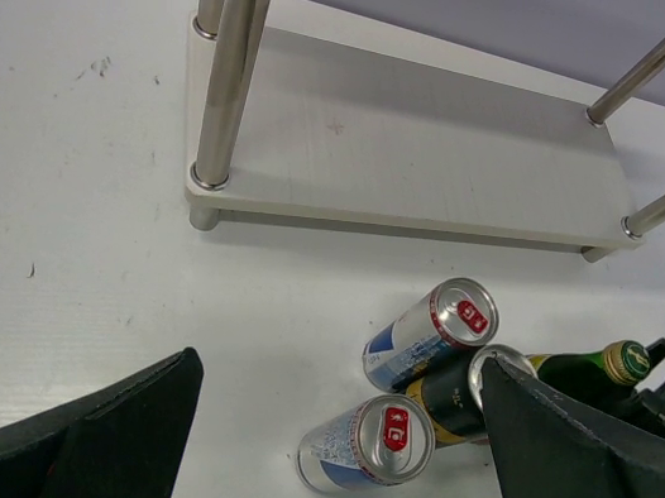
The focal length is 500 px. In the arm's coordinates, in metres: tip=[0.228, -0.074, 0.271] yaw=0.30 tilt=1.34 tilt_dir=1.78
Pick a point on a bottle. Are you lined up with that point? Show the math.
Bottle: at (594, 378)
Spot straight below the gripper: (220, 465)
Error right in the picture ≈ 0.218 m
Error up in the picture ≈ 0.052 m
Picture right, in the arm's axes = (cos(yaw), sin(yaw)) = (cos(0.30), sin(0.30)) = (0.955, 0.296)
Picture up, in the arm's axes = (-sin(yaw), cos(yaw)) = (-0.296, 0.955)
Move = error right * picture right + error up * picture up = 0.218 * (0.955, 0.296) + 0.052 * (-0.296, 0.955) = (0.193, 0.114) m
Target = tip + move = (0.228, -0.074) + (0.193, 0.114) = (0.421, 0.040) m
Distance to move = sqrt(0.193^2 + 0.114^2) = 0.224 m
Lined up (within 0.02 m)? 0.224 >= 0.02, so no
